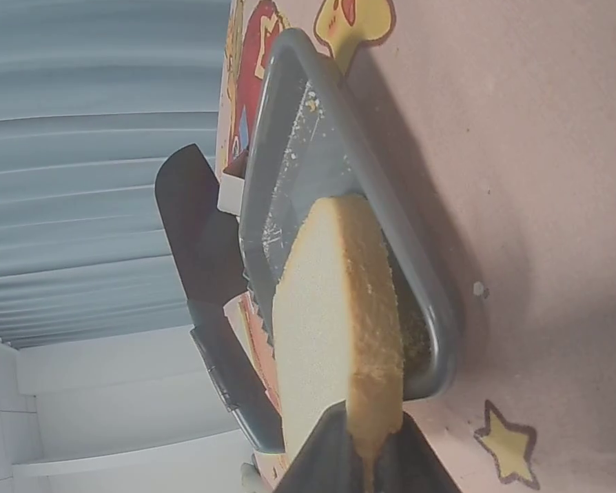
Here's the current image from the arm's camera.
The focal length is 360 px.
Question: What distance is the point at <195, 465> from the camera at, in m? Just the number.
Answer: 3.229

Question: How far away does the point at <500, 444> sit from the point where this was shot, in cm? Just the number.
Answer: 6.8

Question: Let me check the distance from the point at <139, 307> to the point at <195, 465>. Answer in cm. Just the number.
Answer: 169.6

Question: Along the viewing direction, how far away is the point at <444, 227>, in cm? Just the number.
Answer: 7.7

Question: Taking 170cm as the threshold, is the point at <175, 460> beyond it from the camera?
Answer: yes

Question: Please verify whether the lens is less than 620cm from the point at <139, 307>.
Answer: yes

